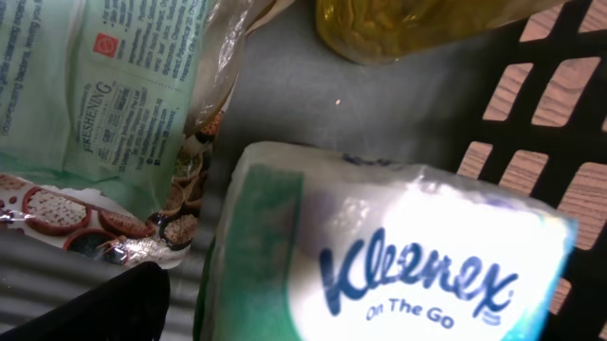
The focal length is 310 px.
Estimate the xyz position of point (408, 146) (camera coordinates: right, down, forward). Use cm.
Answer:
(5.2, -1.2, 15.4)

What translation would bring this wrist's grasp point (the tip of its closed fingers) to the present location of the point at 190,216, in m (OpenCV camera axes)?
(-0.048, -0.014, 0.038)

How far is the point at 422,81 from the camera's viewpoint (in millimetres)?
149

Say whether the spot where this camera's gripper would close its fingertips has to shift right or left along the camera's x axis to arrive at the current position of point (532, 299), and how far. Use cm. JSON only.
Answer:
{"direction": "right", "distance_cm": 3.4}

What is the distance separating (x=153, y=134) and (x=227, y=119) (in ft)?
0.169

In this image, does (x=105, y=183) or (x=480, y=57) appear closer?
(x=105, y=183)

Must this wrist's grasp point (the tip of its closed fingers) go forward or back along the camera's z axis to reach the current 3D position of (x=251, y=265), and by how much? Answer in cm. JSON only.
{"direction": "back", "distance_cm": 4.8}

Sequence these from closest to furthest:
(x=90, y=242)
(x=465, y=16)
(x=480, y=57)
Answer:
1. (x=465, y=16)
2. (x=90, y=242)
3. (x=480, y=57)

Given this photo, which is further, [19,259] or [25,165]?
[19,259]

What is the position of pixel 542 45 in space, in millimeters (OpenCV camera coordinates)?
(96, -51, 123)

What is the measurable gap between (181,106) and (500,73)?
13.5 cm

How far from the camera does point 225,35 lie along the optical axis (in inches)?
4.09

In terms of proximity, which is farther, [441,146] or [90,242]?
[441,146]

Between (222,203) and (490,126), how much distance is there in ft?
0.409

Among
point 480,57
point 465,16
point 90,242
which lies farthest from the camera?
point 480,57

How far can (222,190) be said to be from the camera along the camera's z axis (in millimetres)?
143

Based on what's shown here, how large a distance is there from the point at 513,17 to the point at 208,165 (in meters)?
0.109

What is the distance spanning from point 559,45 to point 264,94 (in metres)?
0.118

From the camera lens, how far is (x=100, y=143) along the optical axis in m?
0.085

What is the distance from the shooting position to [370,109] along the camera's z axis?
148 millimetres

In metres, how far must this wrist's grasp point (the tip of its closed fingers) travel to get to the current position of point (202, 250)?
0.070

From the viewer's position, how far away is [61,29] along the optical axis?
0.078 meters

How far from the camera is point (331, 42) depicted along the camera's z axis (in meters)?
0.132

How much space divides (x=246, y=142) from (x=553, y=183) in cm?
11.8

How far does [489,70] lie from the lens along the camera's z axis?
0.467ft

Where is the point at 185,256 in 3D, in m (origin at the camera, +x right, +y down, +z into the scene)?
(-0.055, 0.039, 0.142)

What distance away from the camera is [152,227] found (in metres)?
0.125
